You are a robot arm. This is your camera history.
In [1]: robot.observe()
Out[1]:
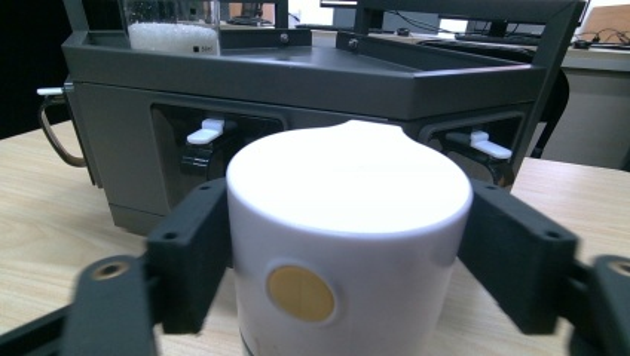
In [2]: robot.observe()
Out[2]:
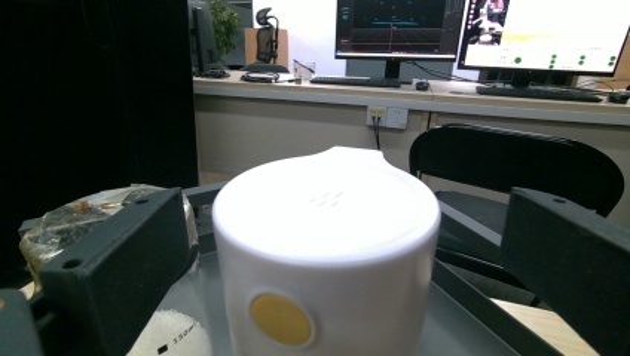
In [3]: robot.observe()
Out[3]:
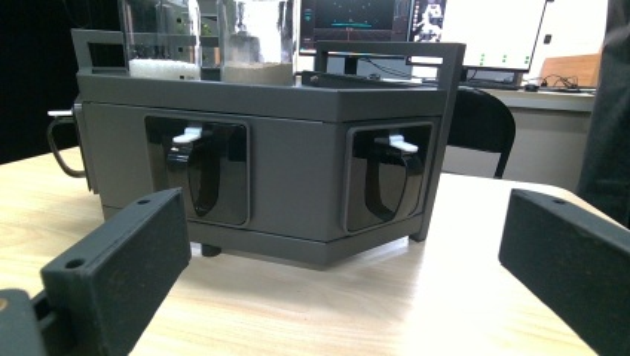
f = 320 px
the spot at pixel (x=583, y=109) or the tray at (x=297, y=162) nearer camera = tray at (x=297, y=162)
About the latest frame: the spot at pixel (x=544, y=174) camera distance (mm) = 1524
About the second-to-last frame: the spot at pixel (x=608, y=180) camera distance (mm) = 649
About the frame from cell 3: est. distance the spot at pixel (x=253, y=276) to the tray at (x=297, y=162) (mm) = 84
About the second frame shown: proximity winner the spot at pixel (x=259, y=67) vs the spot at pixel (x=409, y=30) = spot at pixel (x=409, y=30)
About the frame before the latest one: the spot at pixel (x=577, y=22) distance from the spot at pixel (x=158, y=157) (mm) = 1875
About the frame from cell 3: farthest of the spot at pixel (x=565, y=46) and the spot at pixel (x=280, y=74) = spot at pixel (x=565, y=46)
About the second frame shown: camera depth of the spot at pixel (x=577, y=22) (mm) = 1336
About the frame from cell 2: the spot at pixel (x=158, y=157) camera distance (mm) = 1437
